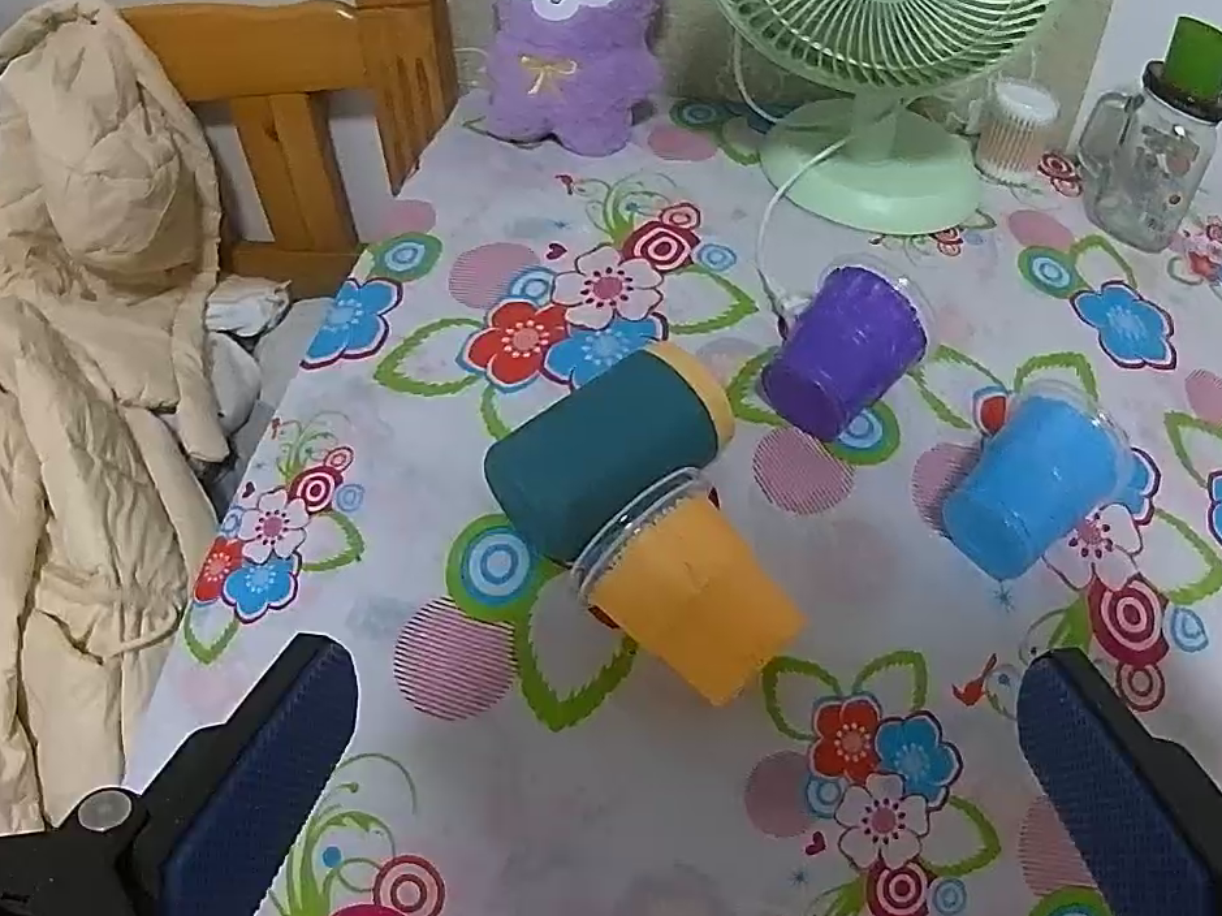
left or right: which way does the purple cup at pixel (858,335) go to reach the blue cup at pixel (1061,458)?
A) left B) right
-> B) right
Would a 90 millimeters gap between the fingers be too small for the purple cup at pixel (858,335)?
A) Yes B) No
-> B) No
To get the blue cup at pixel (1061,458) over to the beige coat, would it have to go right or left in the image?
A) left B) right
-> A) left
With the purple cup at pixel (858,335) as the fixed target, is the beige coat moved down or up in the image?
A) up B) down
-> A) up
